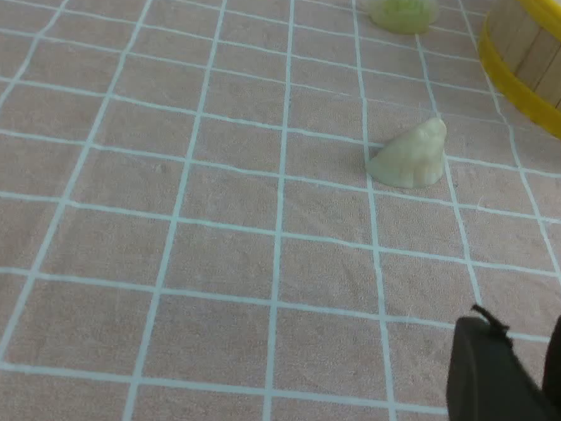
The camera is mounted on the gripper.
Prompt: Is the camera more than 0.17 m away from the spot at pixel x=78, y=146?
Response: Yes.

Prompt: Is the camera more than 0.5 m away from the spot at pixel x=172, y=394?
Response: No.

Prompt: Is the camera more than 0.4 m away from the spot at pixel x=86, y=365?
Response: No.

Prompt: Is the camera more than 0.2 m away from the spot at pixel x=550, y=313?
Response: Yes.

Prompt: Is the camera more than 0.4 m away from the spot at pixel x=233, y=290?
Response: No.

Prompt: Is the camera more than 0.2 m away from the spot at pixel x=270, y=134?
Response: Yes.

